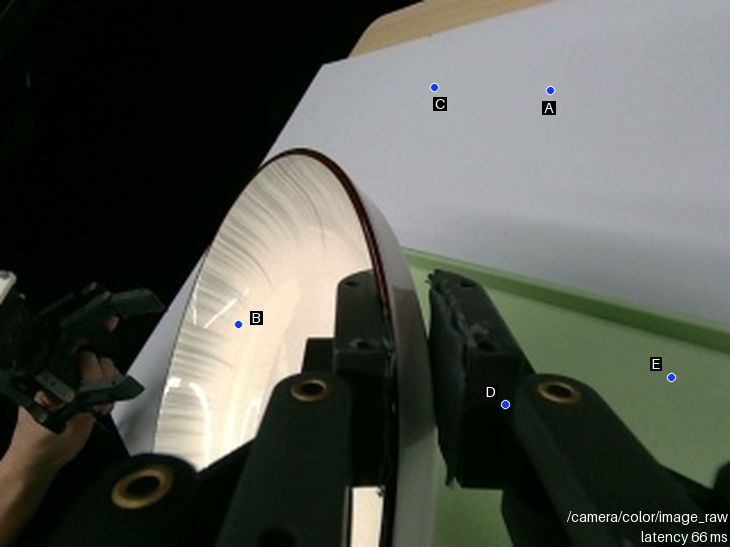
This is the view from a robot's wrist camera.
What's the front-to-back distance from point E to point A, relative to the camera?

about 0.126m

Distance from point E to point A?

about 0.203m

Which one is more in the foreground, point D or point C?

point D

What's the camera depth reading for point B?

about 0.190m

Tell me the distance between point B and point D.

about 0.137m

